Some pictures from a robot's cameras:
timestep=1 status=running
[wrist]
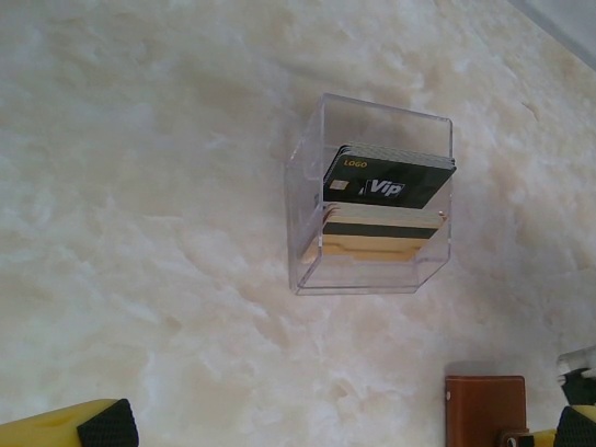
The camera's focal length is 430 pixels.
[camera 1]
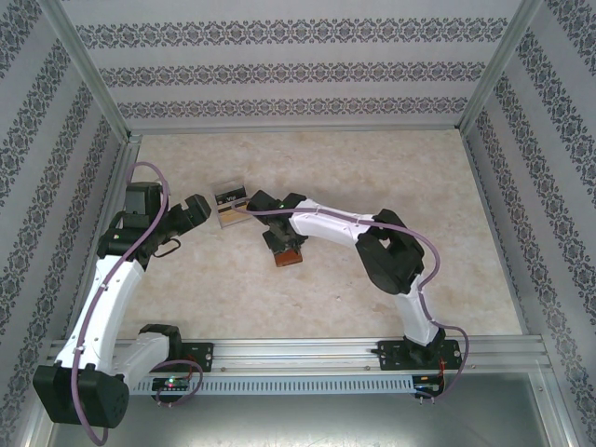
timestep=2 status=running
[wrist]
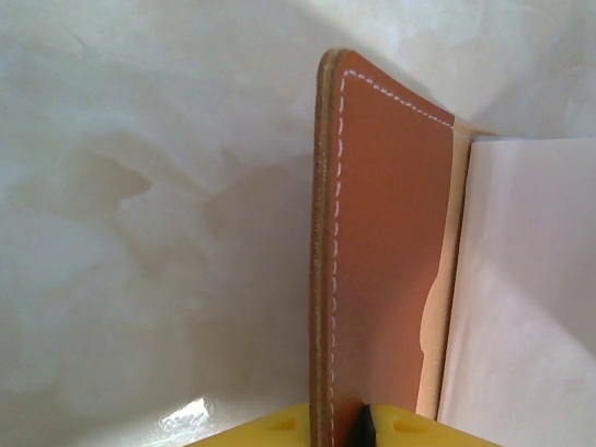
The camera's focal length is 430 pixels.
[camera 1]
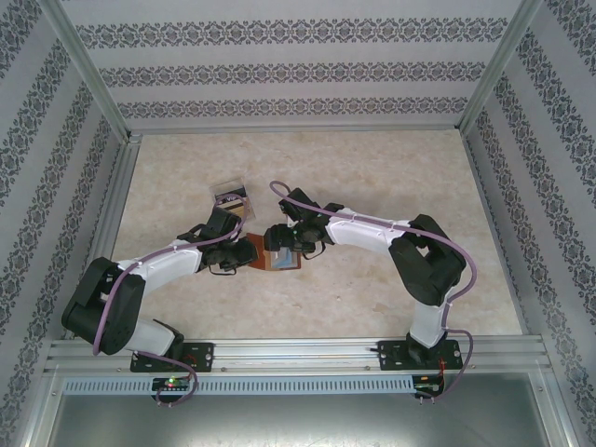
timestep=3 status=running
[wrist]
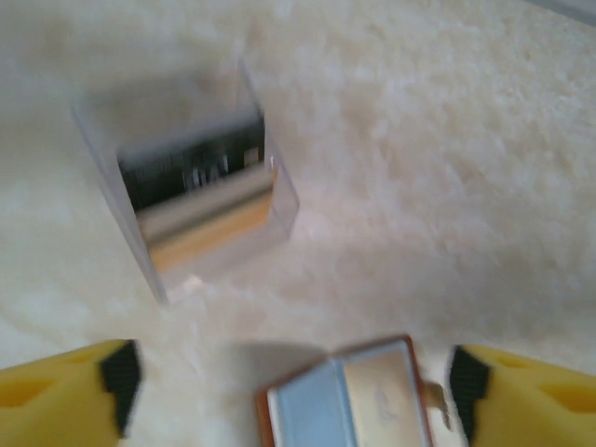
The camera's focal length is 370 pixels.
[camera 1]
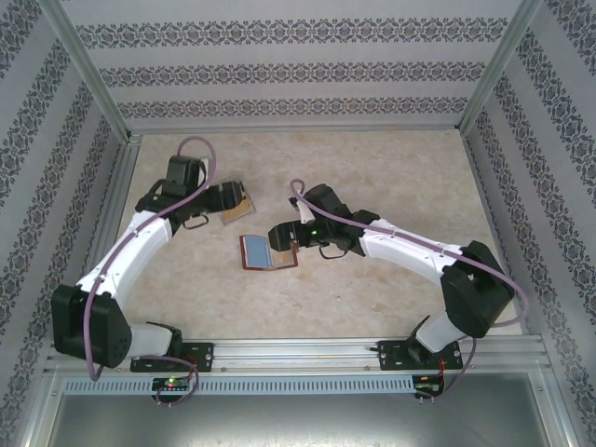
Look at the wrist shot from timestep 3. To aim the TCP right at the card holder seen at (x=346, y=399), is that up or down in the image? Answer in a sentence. In the wrist camera frame, the gripper points at the card holder seen at (x=346, y=399) by going down.
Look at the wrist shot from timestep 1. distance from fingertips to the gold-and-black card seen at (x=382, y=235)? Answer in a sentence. From the fingertips, the distance to the gold-and-black card seen at (x=382, y=235) comes to 20.5 cm.
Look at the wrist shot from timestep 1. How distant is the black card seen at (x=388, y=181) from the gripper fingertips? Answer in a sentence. From the end effector fingertips to the black card seen at (x=388, y=181) it is 21.6 cm.
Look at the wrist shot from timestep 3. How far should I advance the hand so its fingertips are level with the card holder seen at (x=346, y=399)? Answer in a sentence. Along the gripper's pointing direction, the card holder seen at (x=346, y=399) lies ahead of the fingertips by 11.5 cm.
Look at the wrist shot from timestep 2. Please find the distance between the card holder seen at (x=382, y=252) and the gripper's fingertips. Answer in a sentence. The card holder seen at (x=382, y=252) sits 3.9 cm from the gripper's fingertips.
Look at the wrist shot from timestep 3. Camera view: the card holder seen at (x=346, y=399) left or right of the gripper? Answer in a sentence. For alignment with the card holder seen at (x=346, y=399), the direction of travel is right.
